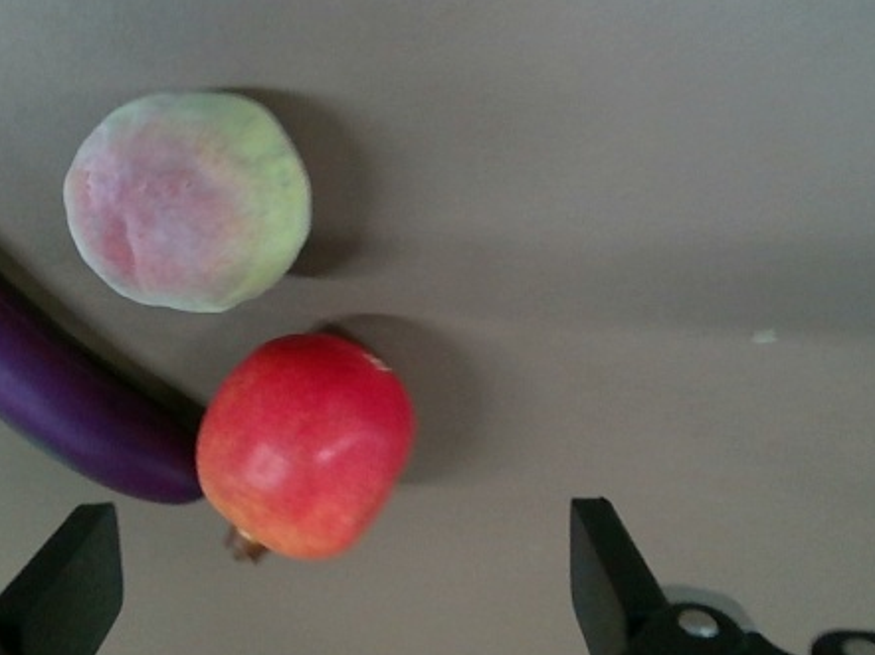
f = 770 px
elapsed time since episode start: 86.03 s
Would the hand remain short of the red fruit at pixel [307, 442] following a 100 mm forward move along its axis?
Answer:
No
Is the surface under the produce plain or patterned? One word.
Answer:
Plain
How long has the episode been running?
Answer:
It has been running for 86.03 s.
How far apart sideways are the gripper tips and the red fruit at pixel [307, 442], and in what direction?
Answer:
17 mm to the left
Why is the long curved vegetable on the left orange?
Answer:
It's purple, not orange.
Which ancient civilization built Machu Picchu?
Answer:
The Inca
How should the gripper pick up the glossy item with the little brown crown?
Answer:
Close the jaws gently around its widest part and keep clear of the crown.
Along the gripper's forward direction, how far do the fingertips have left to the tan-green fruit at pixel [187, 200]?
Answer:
71 mm
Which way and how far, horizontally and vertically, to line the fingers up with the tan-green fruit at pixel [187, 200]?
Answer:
51 mm to the left, 63 mm up
